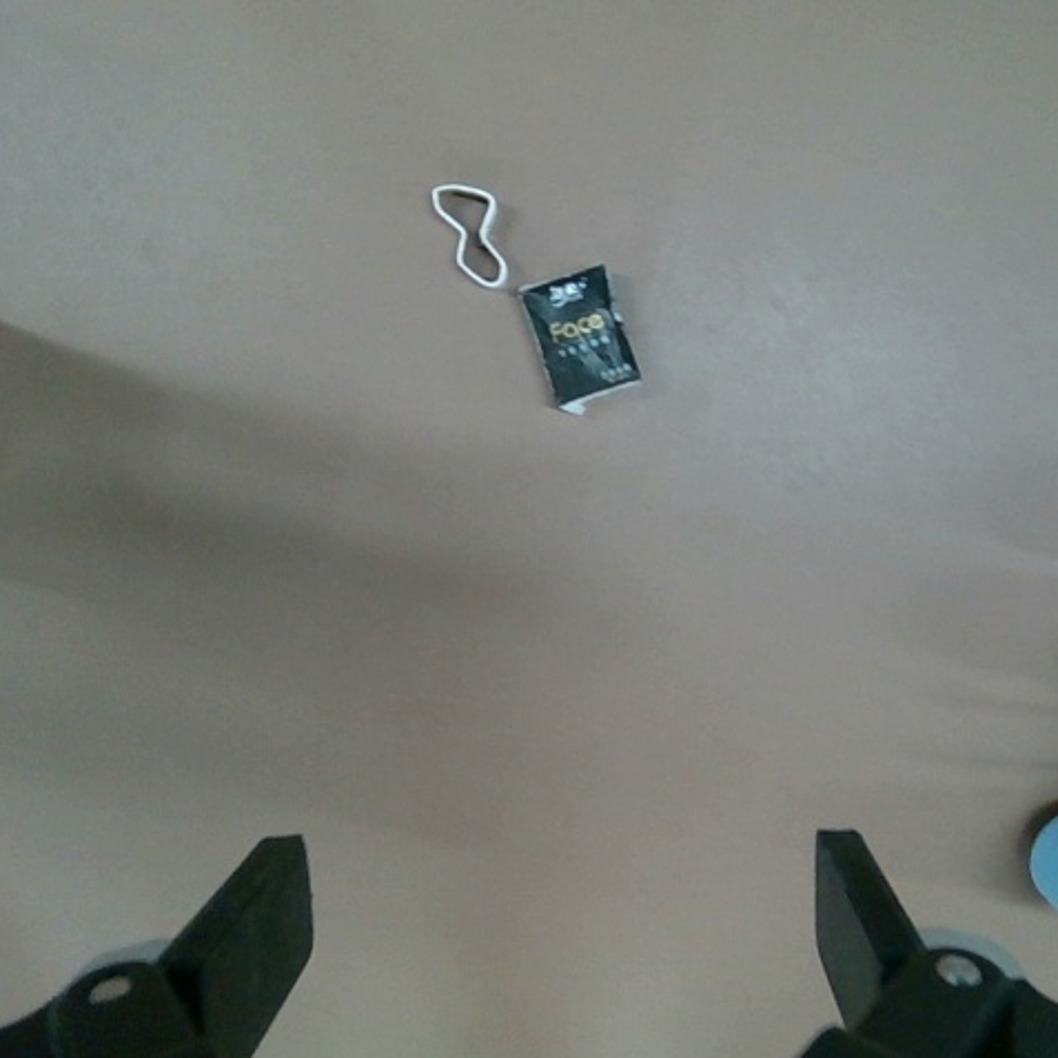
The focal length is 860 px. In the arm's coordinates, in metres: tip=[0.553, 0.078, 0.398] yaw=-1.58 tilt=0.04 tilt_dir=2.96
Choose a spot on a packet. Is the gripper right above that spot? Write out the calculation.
Packet: pixel (577, 340)
Spot straight below the gripper: (600, 535)
Error right in the image ≈ -0.011 m
Error up in the image ≈ 0.122 m
Image right, in the arm's axes = (cos(yaw), sin(yaw)) = (cos(-1.58), sin(-1.58)) = (-0.009, -1.000)
Image up, in the arm's axes = (-sin(yaw), cos(yaw)) = (1.000, -0.009)
Move = error right * image right + error up * image up = -0.011 * (-0.009, -1.000) + 0.122 * (1.000, -0.009) = (0.122, 0.010) m
Goal = tip + move = (0.553, 0.078) + (0.122, 0.010) = (0.675, 0.088) m
Distance to move = sqrt(0.122^2 + 0.010^2) = 0.122 m
Lined up (within 0.02 m)? 0.122 >= 0.02, so no
